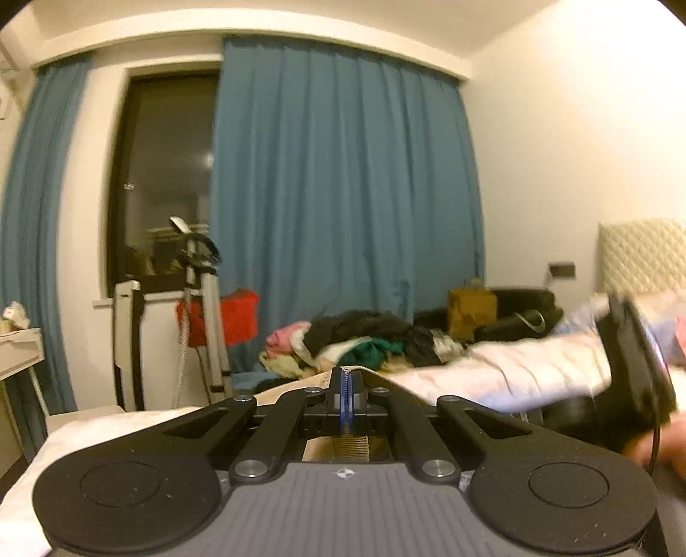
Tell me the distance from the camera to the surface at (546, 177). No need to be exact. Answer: It's 1.5 meters away.
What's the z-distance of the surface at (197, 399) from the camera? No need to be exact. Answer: Estimated at 1.4 meters.
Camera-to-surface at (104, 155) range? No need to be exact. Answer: It's roughly 1.3 meters from the lens.
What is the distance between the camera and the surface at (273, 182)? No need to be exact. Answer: I'd estimate 1.6 meters.
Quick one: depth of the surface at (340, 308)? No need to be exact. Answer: Approximately 1.7 meters.
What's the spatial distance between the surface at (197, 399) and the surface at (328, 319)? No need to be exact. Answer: Estimated: 0.8 meters.
